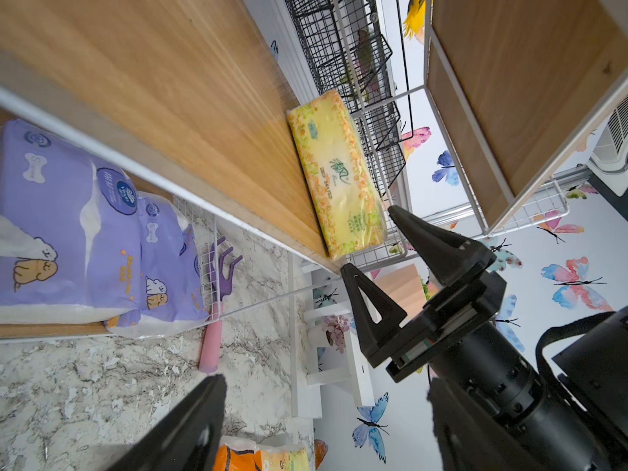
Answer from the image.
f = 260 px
Report the depth value at the spot at pixel (394, 187).
30.6 inches
Of the spot at pixel (48, 143) and the spot at pixel (512, 148), which lies nearer to the camera?
the spot at pixel (512, 148)
Is the spot at pixel (421, 147) less than 40 inches from the camera?
yes
Say which is nearer to the lens: the spot at pixel (217, 413) or the spot at pixel (541, 166).
the spot at pixel (217, 413)
Tell me the distance from the viewpoint to the spot at pixel (541, 252).
28.6 inches
Quick check: how far is the spot at pixel (217, 413) from the spot at pixel (512, 148)?
9.1 inches
Measure how far the spot at pixel (421, 147) and the spot at pixel (541, 166) are from each other.
23.6 inches
